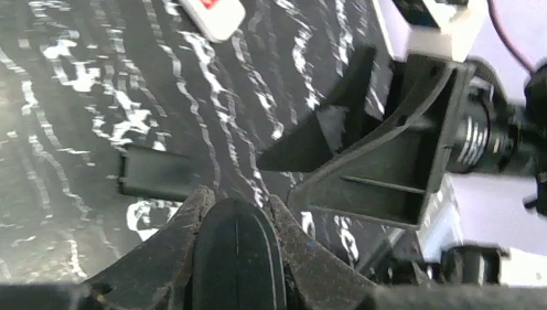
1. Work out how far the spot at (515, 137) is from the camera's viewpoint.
About 0.326 m
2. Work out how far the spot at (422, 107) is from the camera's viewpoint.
About 0.268 m
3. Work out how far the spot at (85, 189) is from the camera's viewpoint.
About 0.333 m
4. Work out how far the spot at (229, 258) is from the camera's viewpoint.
About 0.086 m
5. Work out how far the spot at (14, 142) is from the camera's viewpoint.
About 0.298 m
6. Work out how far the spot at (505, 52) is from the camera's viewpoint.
About 0.732 m
